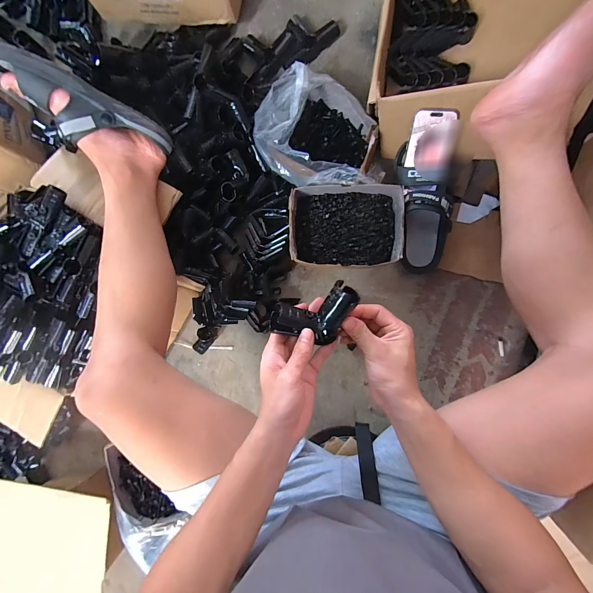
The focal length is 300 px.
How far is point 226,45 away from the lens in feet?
2.12

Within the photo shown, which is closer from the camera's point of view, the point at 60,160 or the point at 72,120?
the point at 72,120

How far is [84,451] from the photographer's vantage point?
0.71m

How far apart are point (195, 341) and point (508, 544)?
0.61 metres

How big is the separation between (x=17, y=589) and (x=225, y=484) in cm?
84.6

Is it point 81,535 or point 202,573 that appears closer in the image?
point 202,573

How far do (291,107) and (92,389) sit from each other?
547 mm

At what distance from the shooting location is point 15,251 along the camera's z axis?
0.53 m

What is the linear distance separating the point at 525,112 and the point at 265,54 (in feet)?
1.68

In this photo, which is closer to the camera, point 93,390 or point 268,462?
point 268,462

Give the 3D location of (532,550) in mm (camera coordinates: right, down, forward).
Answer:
(229, 247, 289)

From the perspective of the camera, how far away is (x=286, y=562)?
281 mm

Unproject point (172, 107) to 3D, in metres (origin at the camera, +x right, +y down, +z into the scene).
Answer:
(-0.230, -0.350, 0.550)

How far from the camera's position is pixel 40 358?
538mm

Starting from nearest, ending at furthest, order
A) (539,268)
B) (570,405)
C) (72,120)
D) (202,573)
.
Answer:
(202,573) → (570,405) → (539,268) → (72,120)

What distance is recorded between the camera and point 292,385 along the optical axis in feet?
1.04

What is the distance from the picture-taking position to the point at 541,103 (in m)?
0.40

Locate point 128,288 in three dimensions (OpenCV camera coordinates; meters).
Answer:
(-0.256, -0.013, 0.453)

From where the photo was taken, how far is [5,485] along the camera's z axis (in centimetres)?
68.8

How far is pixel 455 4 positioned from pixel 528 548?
0.83m

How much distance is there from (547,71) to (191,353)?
0.77 m

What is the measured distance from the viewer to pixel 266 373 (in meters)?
0.34

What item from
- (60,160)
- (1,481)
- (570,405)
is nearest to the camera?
(570,405)
